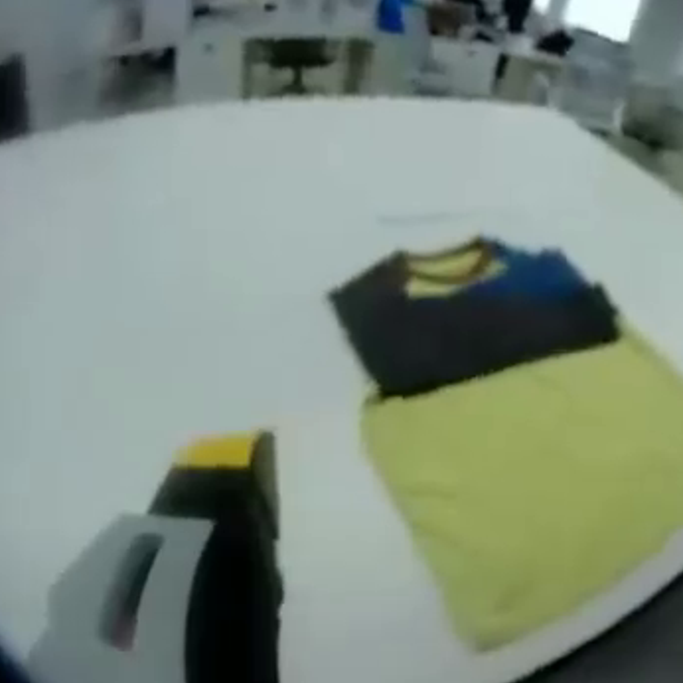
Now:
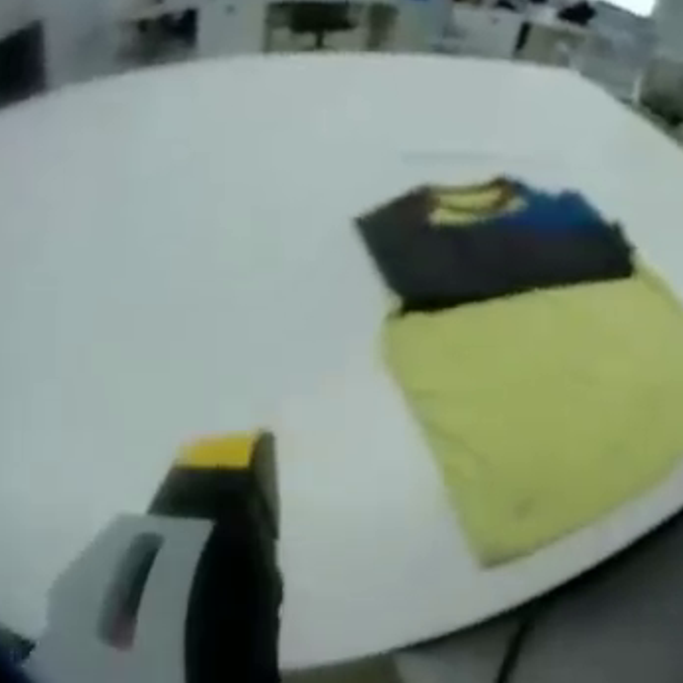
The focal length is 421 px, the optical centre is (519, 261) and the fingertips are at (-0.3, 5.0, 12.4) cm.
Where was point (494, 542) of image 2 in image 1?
[486, 627]
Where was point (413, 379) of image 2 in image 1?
[395, 470]
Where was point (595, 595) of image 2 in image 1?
[593, 668]
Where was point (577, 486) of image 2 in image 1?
[568, 567]
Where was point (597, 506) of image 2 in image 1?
[589, 584]
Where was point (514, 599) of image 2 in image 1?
[509, 676]
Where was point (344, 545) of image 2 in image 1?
[337, 632]
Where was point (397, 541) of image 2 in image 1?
[389, 629]
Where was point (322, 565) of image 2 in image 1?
[318, 646]
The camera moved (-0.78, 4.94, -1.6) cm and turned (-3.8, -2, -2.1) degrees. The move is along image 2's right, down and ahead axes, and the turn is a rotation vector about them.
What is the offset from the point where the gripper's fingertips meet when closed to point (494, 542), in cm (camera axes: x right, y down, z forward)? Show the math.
In image 1: (486, 627)
Lens distortion: too large to triangulate
Depth by eye: about 25.0 cm
Right of the camera: about -1.7 cm
Down from the camera: about 20.0 cm
Offset = (right, down, depth) - fingertips = (-1.7, 20.0, 25.0) - (-0.3, 5.0, 12.4) = (-1.4, 15.0, 12.6) cm
Between the fingers? no
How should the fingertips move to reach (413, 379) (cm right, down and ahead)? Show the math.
In image 1: (395, 470)
Lens distortion: too large to triangulate
Depth by eye: about 33.6 cm
Right of the camera: about -8.9 cm
Down from the camera: about 10.0 cm
Offset = (right, down, depth) - fingertips = (-8.9, 10.0, 33.6) - (-0.3, 5.0, 12.4) = (-8.6, 5.0, 21.2) cm
Between the fingers? no
